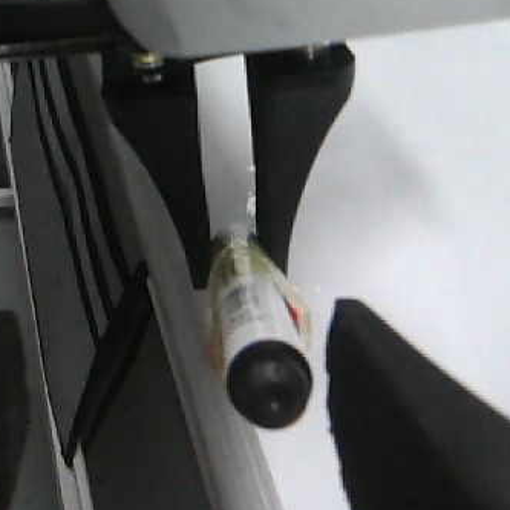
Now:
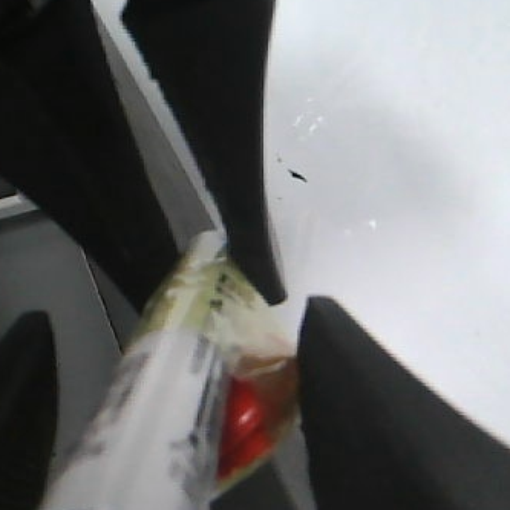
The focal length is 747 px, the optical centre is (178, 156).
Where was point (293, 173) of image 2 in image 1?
hidden
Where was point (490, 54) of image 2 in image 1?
[442, 140]
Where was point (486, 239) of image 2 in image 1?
[410, 289]
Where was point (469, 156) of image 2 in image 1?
[409, 220]
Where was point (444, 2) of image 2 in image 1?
[414, 90]
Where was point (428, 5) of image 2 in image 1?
[400, 90]
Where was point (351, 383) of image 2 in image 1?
on the gripper
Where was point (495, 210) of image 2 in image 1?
[422, 267]
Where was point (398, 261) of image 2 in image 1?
[335, 294]
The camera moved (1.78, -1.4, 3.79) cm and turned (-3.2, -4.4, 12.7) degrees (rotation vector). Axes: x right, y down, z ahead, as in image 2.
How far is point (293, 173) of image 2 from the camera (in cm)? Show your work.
In image 1: hidden, so can't triangulate
Estimated depth ~ 27.5 cm
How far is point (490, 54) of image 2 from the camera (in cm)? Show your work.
In image 1: (442, 140)
Lens distortion: small
With the camera's turn undone = (442, 140) rotated by (3.2, 4.4, -12.7) degrees = (494, 31)
Parallax in y = 31 - 54 = -23 px
Pixels from centre = 31 - 156 = -125 px
Depth = (focal length * move down - pixels from centre * move ahead) / parallax = (747 * (-1.4) - (-125) * 3.79) / (-23) = (-1045.8 - (-473.75)) / (-23) = -572.05 / (-23) = 24.9 cm
